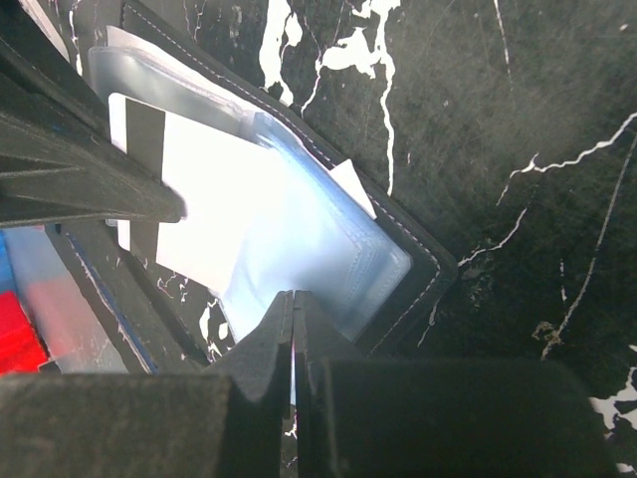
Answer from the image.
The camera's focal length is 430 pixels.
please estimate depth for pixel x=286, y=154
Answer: 13.4 cm
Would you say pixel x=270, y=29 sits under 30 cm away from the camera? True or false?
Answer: true
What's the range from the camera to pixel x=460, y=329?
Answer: 11.9 cm
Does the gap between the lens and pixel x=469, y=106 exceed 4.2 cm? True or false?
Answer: true
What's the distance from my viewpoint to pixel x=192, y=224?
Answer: 16.4 cm
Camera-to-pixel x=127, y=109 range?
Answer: 13.6 cm
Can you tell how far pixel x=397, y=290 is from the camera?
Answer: 12.5 cm
